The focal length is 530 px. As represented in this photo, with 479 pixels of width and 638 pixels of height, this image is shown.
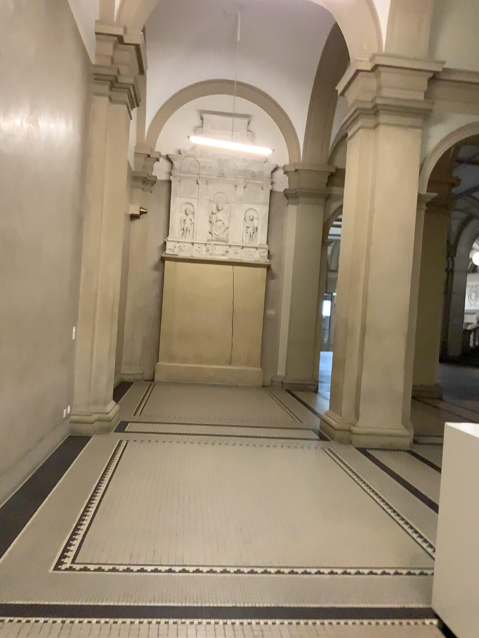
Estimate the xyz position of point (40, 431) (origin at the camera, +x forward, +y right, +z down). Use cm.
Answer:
(472, -178, 101)

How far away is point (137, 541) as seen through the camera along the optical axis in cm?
338

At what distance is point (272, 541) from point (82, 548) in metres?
1.20

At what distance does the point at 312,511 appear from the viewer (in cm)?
410

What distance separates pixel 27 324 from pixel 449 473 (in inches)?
124

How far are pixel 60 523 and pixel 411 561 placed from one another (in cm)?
230

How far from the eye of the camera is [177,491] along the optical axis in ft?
14.3

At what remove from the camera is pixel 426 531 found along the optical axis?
12.7ft

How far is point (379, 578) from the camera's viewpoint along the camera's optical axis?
3105 millimetres

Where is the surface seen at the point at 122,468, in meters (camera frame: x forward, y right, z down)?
(4.78, -1.06, 1.36)

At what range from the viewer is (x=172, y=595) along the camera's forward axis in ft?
9.09

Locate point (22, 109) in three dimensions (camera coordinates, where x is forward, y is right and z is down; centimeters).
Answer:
(371, -152, -145)

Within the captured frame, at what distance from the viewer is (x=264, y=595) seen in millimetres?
2828

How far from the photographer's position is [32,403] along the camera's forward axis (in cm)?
441

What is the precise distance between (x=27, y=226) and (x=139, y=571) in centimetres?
251

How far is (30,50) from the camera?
3875 millimetres
